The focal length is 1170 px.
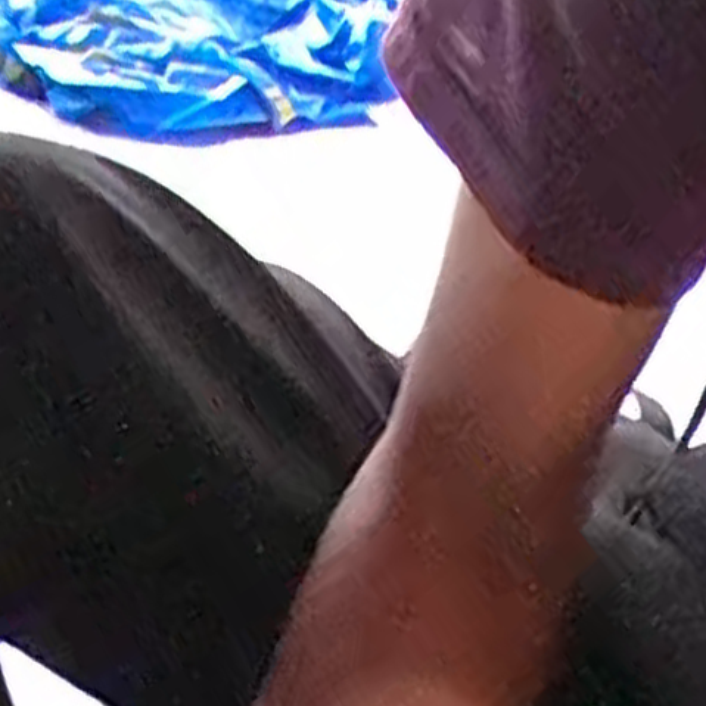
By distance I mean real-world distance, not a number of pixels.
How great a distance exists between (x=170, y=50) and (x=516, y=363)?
1080 millimetres

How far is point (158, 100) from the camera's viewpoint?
4.013 ft

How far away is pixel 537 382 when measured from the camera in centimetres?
30.8

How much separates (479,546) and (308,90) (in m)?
1.01

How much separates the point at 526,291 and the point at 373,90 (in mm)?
1031

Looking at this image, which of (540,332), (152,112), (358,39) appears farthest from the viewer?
(358,39)

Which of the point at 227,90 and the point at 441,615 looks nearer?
the point at 441,615

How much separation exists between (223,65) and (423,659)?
42.54 inches

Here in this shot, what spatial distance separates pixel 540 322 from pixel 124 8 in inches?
47.56

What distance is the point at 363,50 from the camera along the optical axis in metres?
1.32

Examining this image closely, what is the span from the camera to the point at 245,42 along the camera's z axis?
4.660 ft

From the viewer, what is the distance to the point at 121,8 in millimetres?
1399

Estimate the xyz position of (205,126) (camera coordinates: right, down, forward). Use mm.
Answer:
(-153, -235, 1228)

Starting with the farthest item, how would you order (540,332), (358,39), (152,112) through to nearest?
(358,39)
(152,112)
(540,332)

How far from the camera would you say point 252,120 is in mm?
1267

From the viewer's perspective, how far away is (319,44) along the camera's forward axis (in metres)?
1.35

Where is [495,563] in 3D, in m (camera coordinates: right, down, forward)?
(0.039, 0.058, 0.319)

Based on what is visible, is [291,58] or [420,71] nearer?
[420,71]

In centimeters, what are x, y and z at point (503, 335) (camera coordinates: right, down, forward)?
(3.9, -0.4, 30.5)

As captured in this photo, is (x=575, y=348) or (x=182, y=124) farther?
(x=182, y=124)

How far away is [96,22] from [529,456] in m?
1.19

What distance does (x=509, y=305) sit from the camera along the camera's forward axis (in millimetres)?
302

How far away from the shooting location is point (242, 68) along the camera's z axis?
129.6 centimetres
